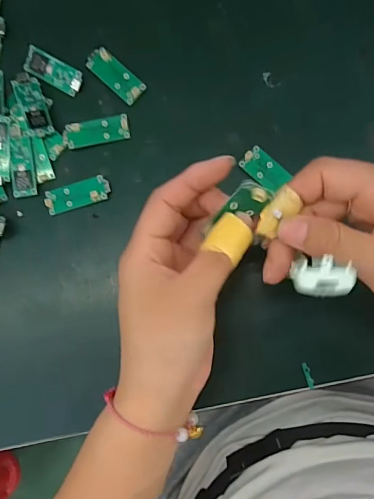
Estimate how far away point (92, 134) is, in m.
0.304
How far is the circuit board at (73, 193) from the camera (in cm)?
30.8
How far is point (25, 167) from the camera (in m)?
0.307
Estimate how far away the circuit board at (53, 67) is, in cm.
31.4
